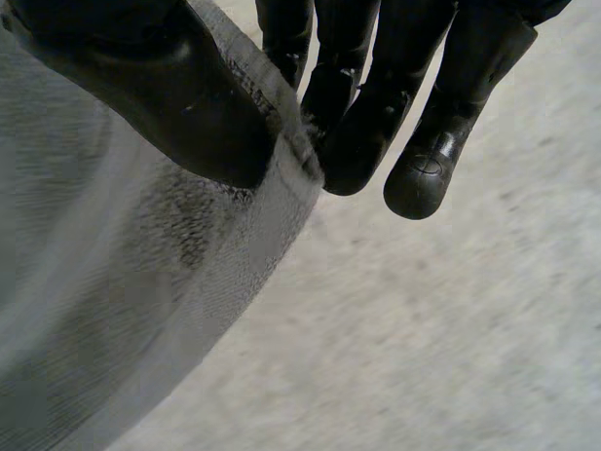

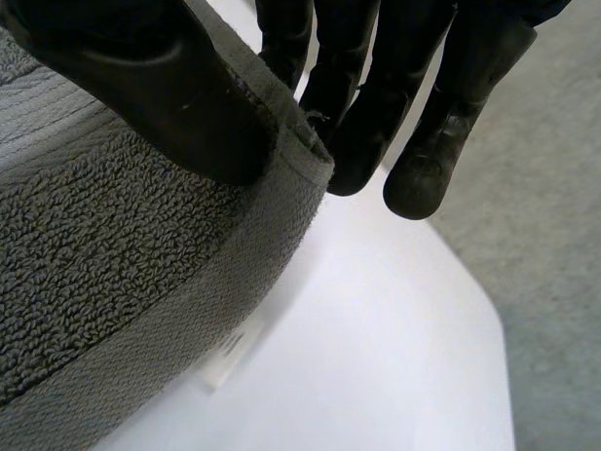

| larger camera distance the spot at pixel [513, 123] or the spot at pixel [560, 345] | the spot at pixel [560, 345] |
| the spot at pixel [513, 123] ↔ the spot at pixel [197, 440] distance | 47.8 cm |
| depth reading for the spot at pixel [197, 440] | 15.9 cm |
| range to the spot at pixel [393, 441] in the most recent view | 24.6 cm |
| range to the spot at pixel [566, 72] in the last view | 42.6 cm |
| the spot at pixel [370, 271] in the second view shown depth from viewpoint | 35.4 cm |
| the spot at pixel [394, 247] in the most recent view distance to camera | 42.0 cm |
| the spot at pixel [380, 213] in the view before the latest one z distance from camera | 58.6 cm |
